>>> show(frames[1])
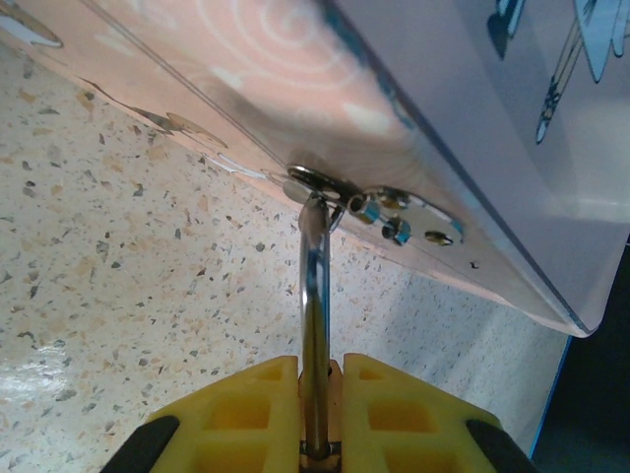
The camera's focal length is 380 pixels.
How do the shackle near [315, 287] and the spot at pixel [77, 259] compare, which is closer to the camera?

The shackle near [315, 287]

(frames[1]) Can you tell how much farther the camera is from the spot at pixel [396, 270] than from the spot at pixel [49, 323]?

4.0 inches

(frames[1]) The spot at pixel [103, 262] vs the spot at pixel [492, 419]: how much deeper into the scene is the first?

1.6 inches

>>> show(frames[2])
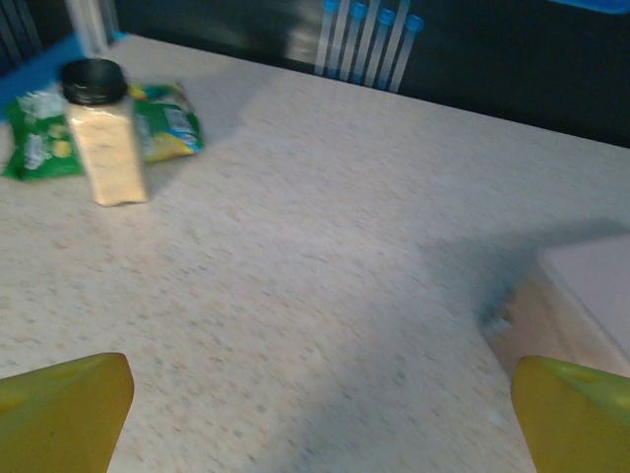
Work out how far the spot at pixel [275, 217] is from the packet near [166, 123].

5.6 inches

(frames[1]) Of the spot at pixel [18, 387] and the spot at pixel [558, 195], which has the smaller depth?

The spot at pixel [558, 195]

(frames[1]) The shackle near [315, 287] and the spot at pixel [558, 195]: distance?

2.0 inches

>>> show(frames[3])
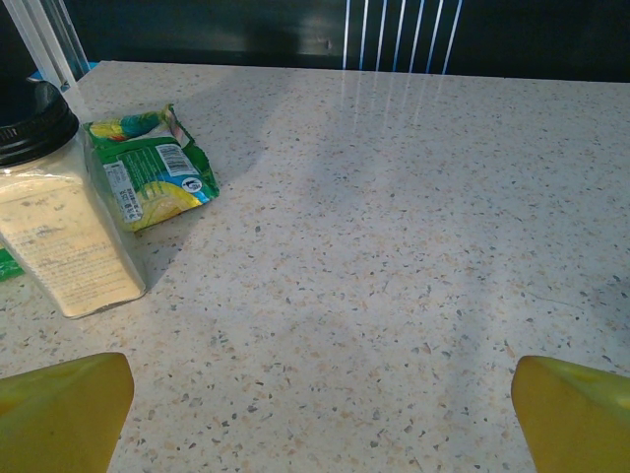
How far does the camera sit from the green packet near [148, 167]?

9.6 inches

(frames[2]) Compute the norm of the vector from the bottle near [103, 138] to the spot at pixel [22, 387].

9.5 inches

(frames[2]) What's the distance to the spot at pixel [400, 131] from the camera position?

18.5 inches

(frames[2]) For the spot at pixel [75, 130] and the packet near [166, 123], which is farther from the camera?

The packet near [166, 123]

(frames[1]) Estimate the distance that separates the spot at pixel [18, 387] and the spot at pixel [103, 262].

1.4 inches

